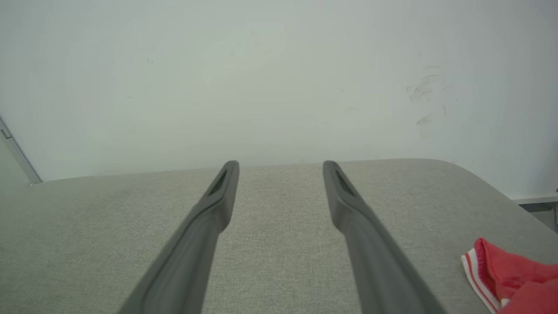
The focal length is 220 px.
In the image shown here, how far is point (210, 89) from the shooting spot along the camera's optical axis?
1.988 feet

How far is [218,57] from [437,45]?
1.843 feet

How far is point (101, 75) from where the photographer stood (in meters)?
0.611

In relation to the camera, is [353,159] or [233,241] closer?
[233,241]

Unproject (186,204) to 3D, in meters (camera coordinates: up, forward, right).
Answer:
(-0.084, 0.367, -0.156)

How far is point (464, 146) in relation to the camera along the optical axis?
24.65 inches

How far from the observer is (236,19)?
1.734 ft

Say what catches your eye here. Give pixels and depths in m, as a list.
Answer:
- garment (510,274): 0.185 m

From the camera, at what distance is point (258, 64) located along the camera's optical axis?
1.871 feet

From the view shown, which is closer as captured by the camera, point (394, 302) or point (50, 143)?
point (394, 302)

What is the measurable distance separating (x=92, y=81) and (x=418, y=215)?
878 millimetres

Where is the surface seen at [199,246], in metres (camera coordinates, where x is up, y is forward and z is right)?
(-0.029, 0.067, -0.024)

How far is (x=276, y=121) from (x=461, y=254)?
1.637 ft

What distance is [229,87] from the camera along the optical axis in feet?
1.966

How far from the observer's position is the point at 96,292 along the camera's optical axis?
231 mm

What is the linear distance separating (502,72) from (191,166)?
3.074 feet

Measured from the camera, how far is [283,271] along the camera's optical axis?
0.236 metres

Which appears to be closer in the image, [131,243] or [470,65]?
[131,243]
